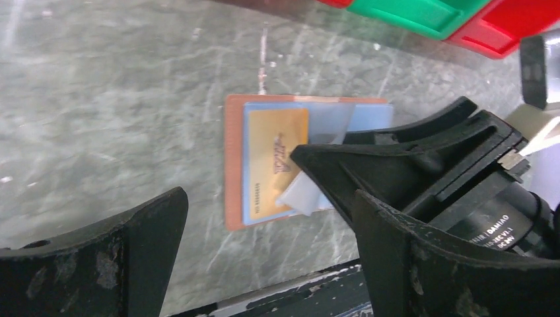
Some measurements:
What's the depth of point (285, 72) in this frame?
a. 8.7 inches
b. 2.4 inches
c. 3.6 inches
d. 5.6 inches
a. 8.7 inches

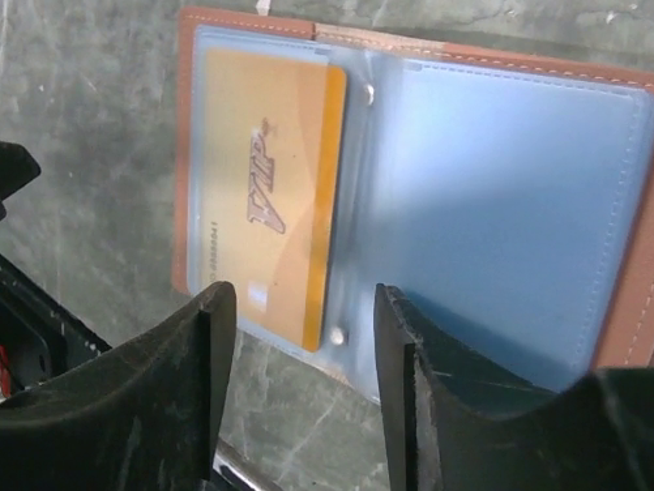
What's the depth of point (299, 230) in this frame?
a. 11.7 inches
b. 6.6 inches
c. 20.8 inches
b. 6.6 inches

